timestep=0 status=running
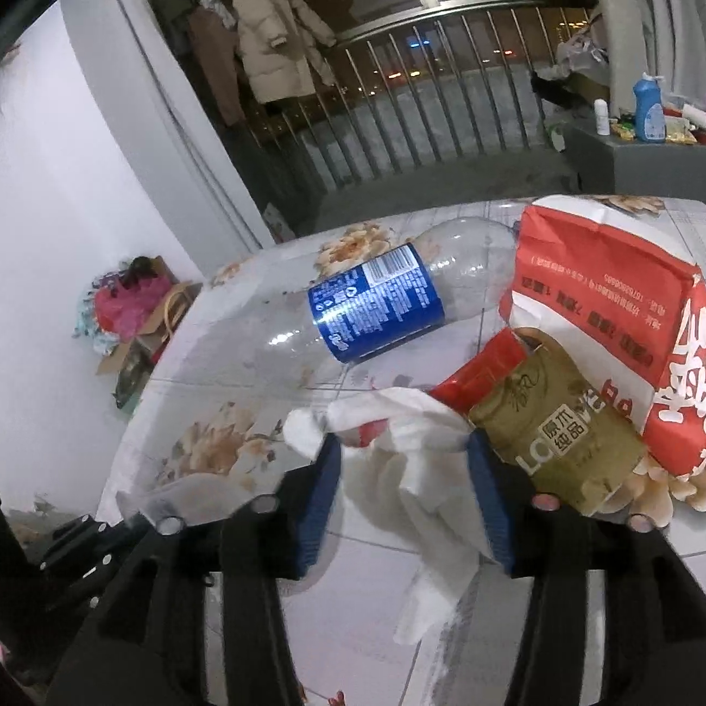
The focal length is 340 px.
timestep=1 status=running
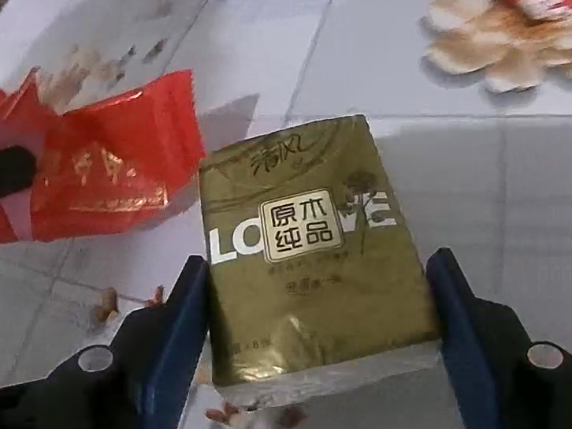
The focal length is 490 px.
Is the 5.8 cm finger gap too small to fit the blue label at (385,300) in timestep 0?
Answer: Yes
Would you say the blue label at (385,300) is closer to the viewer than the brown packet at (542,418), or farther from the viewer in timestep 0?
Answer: farther
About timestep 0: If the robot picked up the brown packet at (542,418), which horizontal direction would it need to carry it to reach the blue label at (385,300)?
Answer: left
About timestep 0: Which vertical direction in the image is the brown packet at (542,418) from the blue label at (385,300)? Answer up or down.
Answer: down
